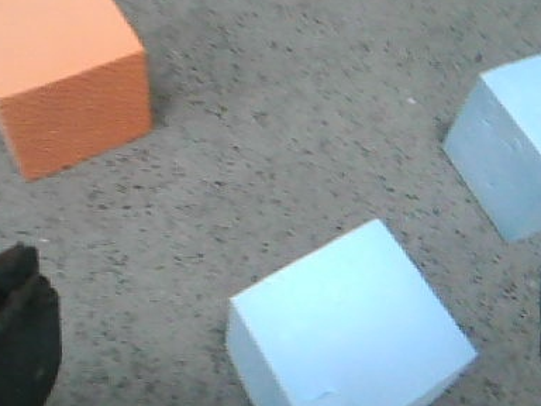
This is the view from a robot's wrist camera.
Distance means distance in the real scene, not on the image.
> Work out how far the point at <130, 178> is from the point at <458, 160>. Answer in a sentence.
It's about 15.5 cm.
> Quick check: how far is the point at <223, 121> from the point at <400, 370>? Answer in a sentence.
That's roughly 16.3 cm.
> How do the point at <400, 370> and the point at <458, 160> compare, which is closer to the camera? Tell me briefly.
Should be the point at <400, 370>.
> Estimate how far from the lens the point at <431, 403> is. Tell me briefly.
Depth: 27.8 cm.
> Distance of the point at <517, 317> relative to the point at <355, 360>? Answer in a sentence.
The distance is about 10.8 cm.
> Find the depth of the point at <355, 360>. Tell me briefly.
Depth: 22.5 cm.
